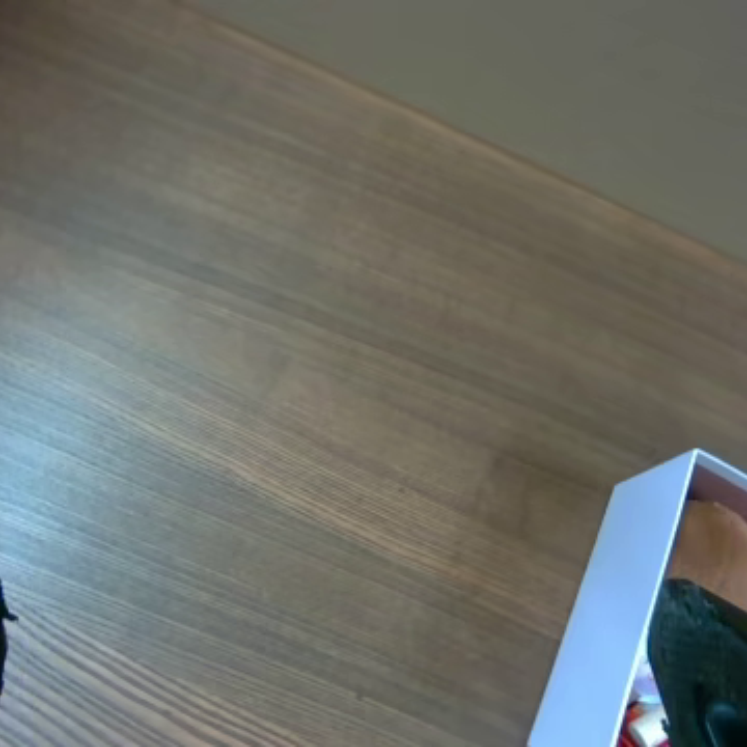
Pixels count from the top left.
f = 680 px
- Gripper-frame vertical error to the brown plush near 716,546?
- 0.191 m down.
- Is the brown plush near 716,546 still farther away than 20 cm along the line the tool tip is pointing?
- Yep
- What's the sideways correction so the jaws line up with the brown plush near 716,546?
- 0.225 m to the right.
